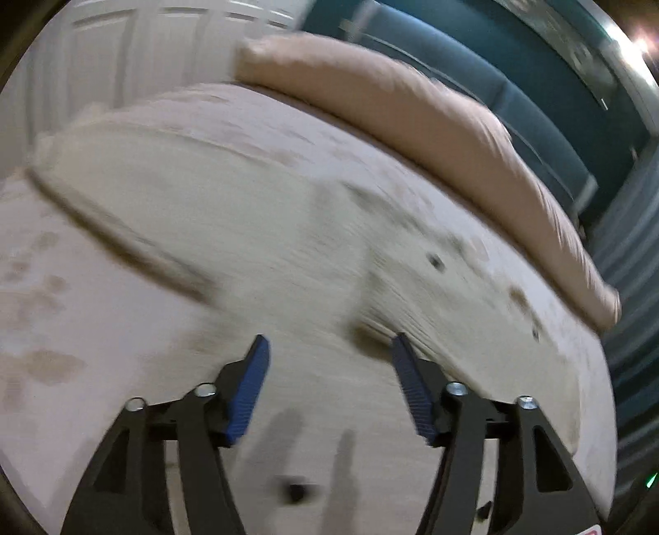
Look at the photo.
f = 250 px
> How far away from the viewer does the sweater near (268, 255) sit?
Approximately 17.9 centimetres
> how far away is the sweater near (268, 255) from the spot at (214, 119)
Approximately 24.4 centimetres
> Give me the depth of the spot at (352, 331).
Approximately 17.0 centimetres
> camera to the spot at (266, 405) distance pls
Approximately 11.8 centimetres
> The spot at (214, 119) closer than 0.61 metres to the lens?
Yep
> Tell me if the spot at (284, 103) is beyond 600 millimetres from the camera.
Nope
